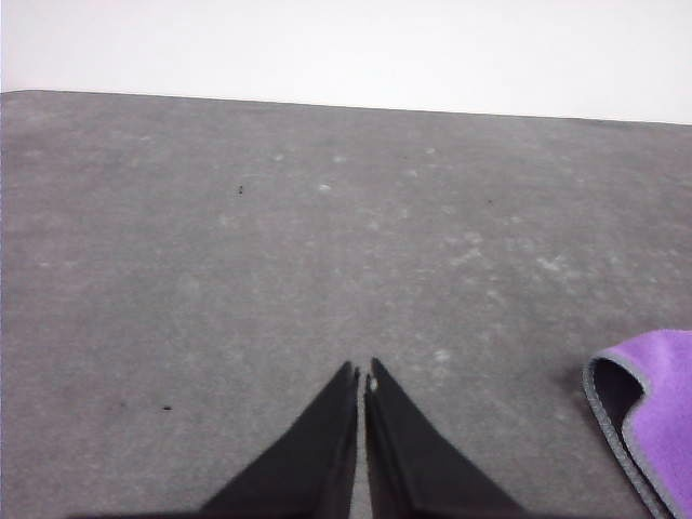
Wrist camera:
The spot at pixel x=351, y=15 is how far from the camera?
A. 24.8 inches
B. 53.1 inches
A
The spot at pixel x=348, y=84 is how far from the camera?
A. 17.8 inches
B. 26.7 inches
B
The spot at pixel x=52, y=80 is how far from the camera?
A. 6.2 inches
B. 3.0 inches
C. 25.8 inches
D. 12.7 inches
C
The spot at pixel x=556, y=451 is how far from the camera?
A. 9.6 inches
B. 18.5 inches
A
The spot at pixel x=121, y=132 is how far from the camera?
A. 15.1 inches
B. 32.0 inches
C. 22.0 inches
C
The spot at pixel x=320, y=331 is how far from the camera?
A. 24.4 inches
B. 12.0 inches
B
